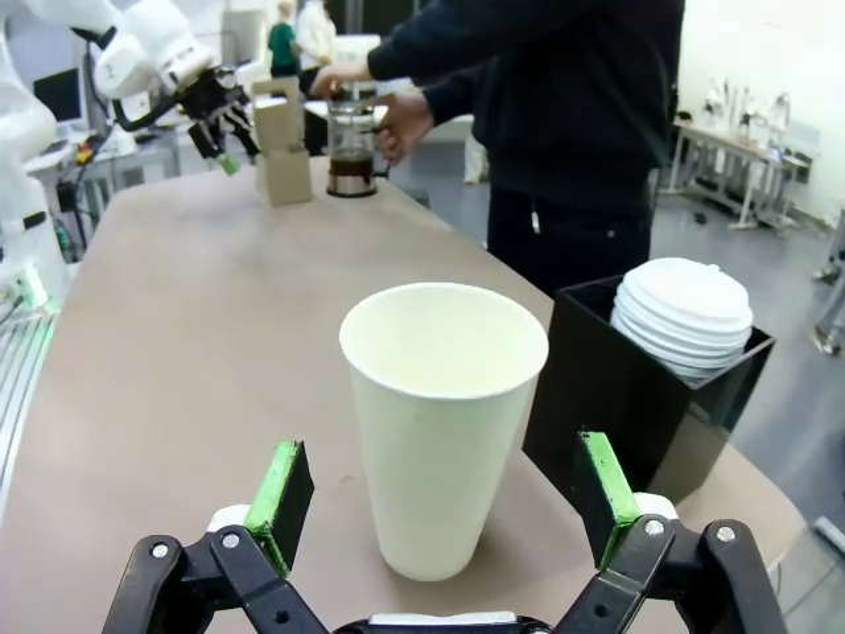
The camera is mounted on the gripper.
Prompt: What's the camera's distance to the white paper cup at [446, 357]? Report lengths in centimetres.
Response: 25.6

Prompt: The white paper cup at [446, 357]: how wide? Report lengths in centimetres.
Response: 7.2

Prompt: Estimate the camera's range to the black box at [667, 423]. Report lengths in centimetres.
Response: 23.0

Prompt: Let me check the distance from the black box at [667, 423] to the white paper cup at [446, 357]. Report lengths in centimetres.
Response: 12.5

